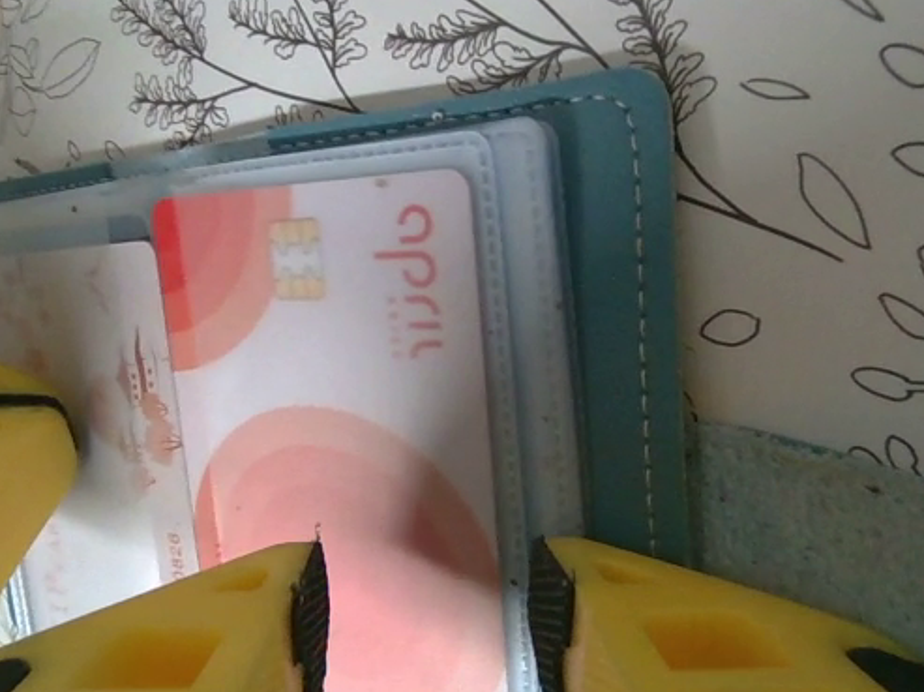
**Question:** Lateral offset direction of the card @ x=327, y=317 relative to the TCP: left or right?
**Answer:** left

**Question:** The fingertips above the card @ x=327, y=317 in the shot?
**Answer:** no

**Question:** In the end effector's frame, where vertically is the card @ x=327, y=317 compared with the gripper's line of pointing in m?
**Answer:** up by 0.025

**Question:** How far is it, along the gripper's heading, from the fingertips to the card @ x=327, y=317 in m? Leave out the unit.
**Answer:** 0.022

